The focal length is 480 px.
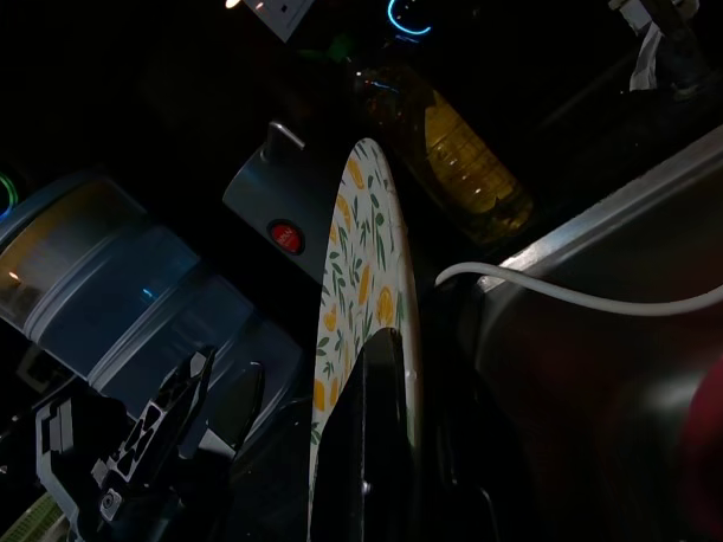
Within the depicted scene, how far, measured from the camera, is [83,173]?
2.042 feet

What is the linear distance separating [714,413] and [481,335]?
202mm

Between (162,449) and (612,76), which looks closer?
(162,449)

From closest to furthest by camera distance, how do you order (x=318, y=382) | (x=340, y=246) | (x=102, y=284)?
(x=340, y=246), (x=318, y=382), (x=102, y=284)

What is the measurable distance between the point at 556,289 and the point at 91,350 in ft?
1.887

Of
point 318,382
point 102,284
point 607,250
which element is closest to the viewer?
point 318,382

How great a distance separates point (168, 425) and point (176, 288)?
0.419 m

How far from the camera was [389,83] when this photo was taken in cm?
44.2

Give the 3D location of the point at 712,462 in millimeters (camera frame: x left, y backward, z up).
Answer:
(-282, -375, -154)

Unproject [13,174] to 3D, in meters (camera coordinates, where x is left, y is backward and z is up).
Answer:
(0.474, -0.646, 0.132)

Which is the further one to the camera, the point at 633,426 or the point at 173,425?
the point at 633,426

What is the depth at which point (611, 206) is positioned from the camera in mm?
401

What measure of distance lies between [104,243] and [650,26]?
0.614 metres

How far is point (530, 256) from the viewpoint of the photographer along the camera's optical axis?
0.449 meters

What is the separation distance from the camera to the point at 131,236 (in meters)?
0.618

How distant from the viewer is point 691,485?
37.5 cm

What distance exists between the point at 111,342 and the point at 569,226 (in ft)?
1.851

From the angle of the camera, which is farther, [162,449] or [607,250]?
[607,250]

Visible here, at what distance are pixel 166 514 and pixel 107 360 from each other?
0.435 metres

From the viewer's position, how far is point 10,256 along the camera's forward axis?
566 millimetres

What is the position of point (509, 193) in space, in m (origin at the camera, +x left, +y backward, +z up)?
(-0.147, -0.467, 0.077)

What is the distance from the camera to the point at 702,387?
41.0 cm

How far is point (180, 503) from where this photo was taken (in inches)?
9.31
